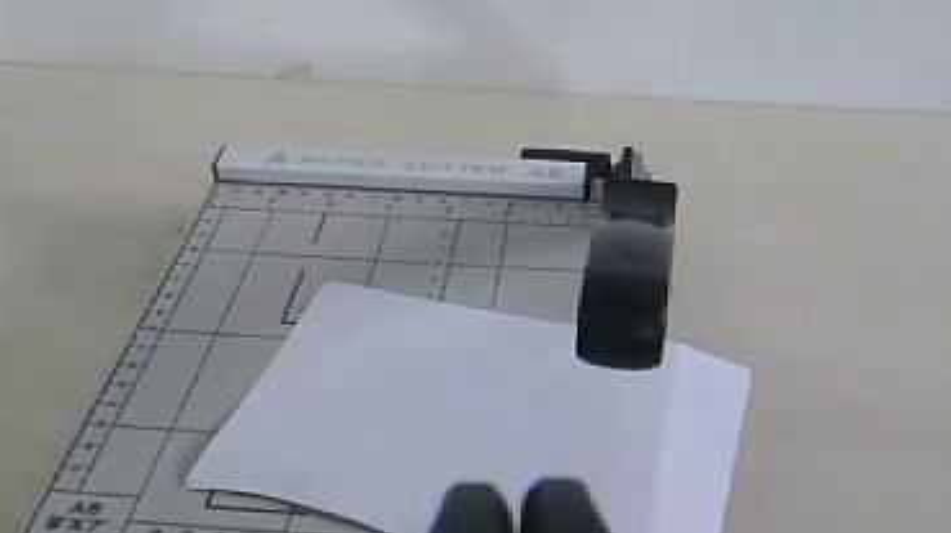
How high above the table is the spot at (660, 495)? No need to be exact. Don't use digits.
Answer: three centimetres
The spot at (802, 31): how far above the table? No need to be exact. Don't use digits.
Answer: four centimetres
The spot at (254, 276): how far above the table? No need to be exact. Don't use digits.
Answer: four centimetres
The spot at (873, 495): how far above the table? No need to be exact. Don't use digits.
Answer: zero centimetres
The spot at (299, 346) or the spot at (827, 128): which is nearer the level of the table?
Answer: the spot at (827, 128)
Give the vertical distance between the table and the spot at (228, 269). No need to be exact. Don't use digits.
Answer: four centimetres
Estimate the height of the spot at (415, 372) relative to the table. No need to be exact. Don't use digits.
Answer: four centimetres
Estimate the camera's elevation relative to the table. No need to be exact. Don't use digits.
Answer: thirty-five centimetres
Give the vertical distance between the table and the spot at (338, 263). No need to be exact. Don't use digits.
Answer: four centimetres
